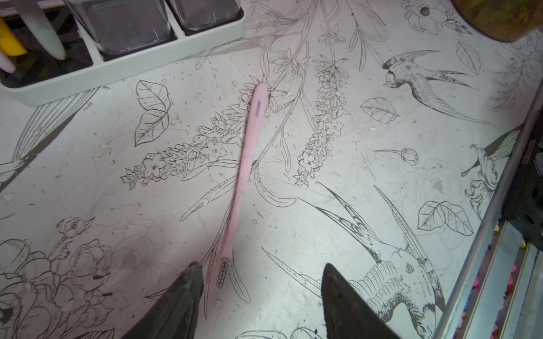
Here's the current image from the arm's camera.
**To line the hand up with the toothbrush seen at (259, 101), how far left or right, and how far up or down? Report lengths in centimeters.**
Left 0.3 cm, up 5.5 cm

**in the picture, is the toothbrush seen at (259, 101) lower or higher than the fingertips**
Higher

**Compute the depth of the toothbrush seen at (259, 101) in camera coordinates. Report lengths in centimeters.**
19.7 cm

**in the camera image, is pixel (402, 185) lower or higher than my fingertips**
Higher

